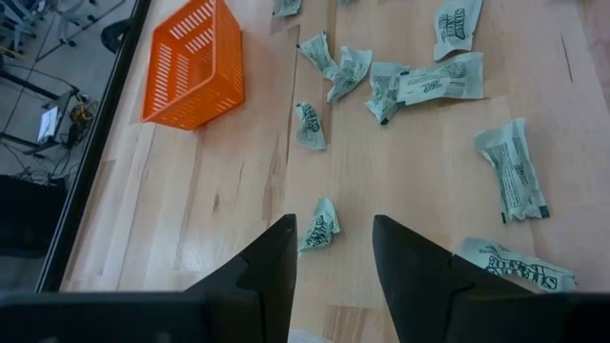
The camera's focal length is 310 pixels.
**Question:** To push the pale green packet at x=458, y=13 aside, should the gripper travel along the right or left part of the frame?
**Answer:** right

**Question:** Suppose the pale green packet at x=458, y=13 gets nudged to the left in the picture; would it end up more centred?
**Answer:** yes

